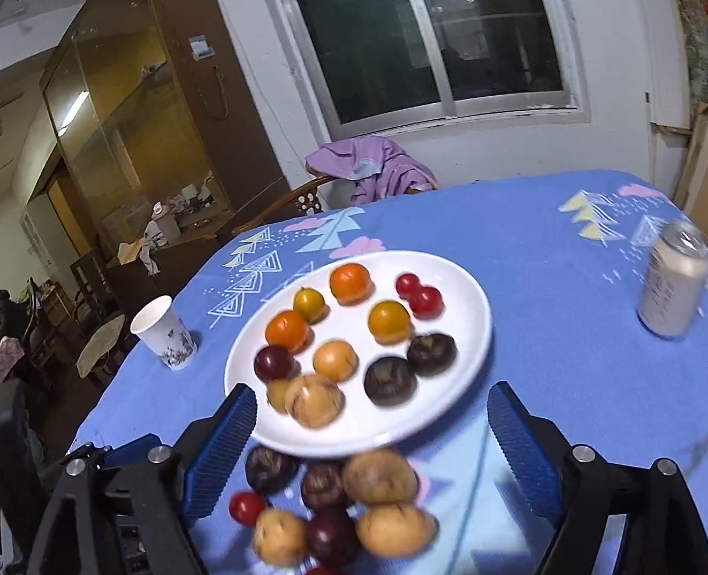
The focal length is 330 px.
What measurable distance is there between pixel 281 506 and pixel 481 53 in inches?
59.83

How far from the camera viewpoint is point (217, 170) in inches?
44.65

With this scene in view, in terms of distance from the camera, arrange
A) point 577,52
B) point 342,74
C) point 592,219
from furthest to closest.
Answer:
point 342,74 → point 577,52 → point 592,219

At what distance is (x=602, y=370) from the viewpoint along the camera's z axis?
20.7 centimetres

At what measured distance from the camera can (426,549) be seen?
156 mm

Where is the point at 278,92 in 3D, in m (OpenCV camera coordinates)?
(-0.352, -0.875, 1.270)

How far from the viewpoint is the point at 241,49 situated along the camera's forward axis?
3.782 feet

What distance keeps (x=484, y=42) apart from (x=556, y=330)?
1328 millimetres

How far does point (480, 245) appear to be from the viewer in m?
0.40

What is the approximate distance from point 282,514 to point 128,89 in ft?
5.27

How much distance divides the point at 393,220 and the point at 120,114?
59.26 inches

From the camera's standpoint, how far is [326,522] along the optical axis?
16.6 centimetres

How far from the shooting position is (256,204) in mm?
1323

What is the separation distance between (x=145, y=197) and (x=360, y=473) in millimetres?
1874

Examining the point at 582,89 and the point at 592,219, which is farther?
the point at 582,89

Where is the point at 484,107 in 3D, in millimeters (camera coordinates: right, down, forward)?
(536, -768, 1167)

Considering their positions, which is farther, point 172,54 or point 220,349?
point 172,54

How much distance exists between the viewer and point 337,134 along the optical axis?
4.831ft

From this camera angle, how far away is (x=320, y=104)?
54.15 inches

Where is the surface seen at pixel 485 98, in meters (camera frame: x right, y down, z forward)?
(0.539, -0.804, 1.141)

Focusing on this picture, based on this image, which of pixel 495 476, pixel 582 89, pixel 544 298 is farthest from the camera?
pixel 582 89

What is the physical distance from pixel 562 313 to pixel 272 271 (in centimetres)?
42.7

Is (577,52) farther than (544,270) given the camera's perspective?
Yes
